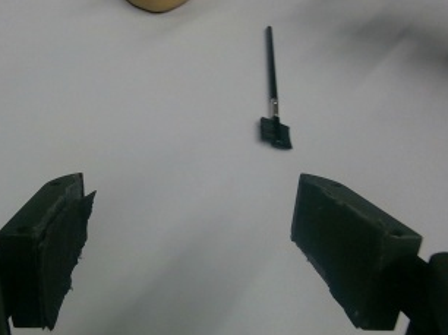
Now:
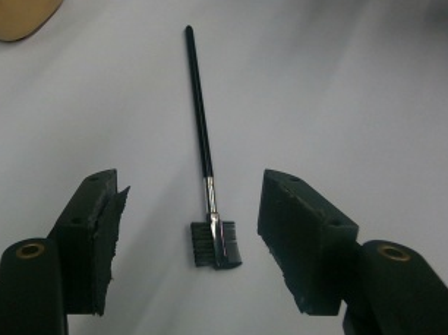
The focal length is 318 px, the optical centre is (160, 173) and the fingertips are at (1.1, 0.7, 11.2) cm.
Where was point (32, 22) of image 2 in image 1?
[169, 4]
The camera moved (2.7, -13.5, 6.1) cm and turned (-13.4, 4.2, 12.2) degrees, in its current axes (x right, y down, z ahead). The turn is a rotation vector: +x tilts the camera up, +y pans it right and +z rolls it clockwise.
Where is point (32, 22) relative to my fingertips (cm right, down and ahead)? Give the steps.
Match in image 1: (169, 4)
Lens distortion: small
With the camera's turn undone = (169, 4) rotated by (13.4, -4.2, -12.2) degrees = (94, -103)
Disparity in y = -103 − 22 = -125 px
Pixels from centre = -103 − 173 = -276 px
Depth = (focal length × move down − pixels from centre × move ahead) / disparity = (318 × (-13.5) − (-276) × 6.1) / (-125) = (-4293 − (-1683.6)) / (-125) = -2609.4 / (-125) = 20.9 cm
Right of the camera = (x − centre x) × depth / focal length = (32 − 160) × 20.9 / 318 = -8.4 cm
Down from the camera = (y − centre y) × depth / focal length = (22 − 173) × 20.9 / 318 = -9.9 cm
Offset = (right, down, depth) − fingertips = (-8.4, -9.9, 20.9) − (1.1, 0.7, 11.2) = (-9.5, -10.6, 9.7) cm
Is that point where the fingertips would close? no
